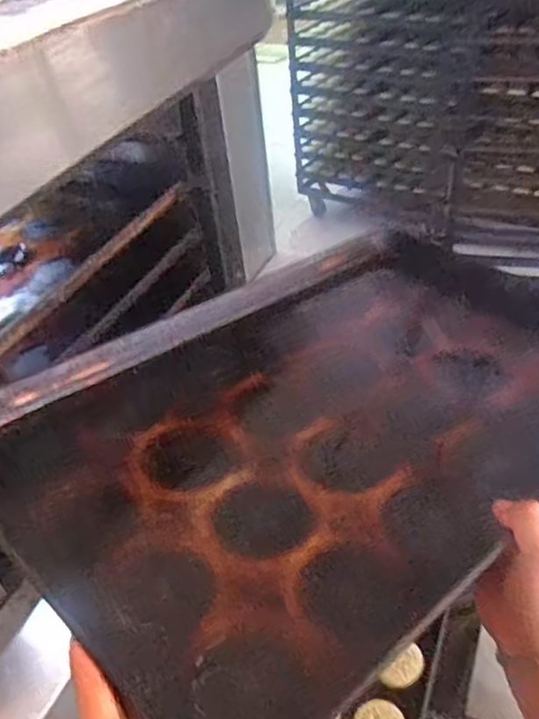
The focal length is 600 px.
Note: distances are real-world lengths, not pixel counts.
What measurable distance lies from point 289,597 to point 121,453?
20.1 centimetres

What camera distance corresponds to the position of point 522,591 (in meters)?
0.377

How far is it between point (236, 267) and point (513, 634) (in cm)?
82.6

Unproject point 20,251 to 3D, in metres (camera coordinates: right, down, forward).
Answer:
(-0.331, -0.132, 0.891)

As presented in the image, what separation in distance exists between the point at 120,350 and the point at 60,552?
0.792 feet

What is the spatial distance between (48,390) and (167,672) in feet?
0.987

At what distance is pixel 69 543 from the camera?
0.425 m

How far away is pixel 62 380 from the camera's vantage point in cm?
57.0

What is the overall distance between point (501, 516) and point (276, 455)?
18.9 centimetres

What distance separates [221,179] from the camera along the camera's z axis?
1.023m

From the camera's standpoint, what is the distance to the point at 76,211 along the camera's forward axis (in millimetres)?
974

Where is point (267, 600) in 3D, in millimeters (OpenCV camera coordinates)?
(-1, 166, 386)

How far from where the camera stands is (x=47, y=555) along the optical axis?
1.345 ft

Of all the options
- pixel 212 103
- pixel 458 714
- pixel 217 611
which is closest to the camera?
pixel 217 611

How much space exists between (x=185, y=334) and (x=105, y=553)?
291mm

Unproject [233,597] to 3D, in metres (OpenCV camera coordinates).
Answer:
(-0.024, 0.164, 0.389)

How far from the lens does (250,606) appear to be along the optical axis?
1.257 ft

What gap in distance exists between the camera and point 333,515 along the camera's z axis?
45.0 centimetres

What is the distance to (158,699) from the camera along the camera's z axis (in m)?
0.328

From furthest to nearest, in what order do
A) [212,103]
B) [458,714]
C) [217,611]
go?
[212,103] > [458,714] > [217,611]

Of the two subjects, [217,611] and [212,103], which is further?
[212,103]

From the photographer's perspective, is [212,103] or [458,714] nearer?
[458,714]

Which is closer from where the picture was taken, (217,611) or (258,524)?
(217,611)
